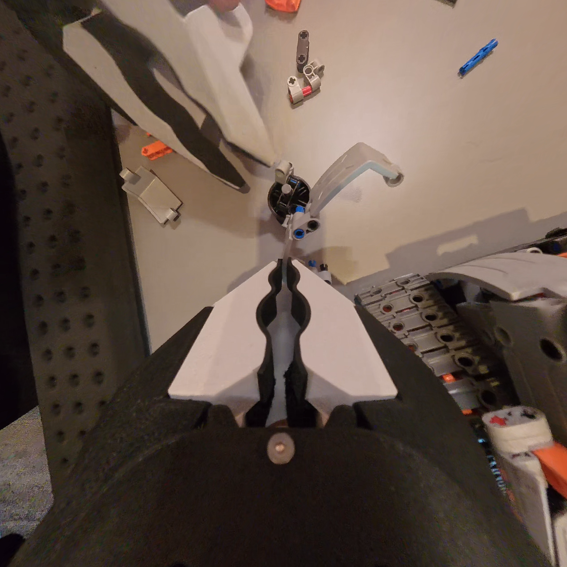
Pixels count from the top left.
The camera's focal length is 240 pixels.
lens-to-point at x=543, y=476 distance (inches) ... 2.5
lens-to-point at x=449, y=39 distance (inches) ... 6.4
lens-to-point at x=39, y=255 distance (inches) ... 7.4
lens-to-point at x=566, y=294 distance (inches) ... 2.5
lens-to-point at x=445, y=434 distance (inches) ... 2.2
